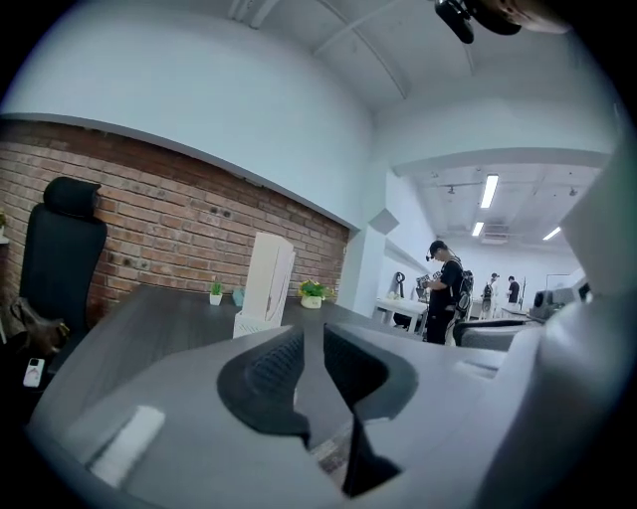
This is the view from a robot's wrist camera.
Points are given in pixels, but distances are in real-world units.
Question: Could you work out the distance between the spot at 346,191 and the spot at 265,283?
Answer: 3.6 feet.

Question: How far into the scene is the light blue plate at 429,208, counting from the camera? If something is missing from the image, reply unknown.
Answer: unknown

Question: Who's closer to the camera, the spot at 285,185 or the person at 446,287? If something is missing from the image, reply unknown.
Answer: The spot at 285,185.

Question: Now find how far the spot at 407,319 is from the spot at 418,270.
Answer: 7.7 feet.

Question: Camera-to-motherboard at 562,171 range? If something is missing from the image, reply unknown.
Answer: unknown

